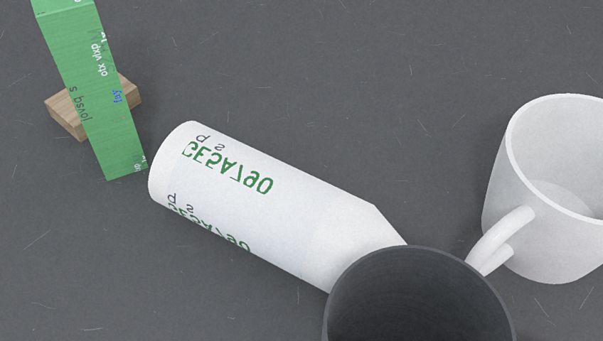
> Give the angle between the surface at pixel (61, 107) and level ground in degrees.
0
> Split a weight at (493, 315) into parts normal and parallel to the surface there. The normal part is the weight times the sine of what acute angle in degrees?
0
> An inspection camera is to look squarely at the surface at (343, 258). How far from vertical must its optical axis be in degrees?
47
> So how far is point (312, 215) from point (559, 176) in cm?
19.1
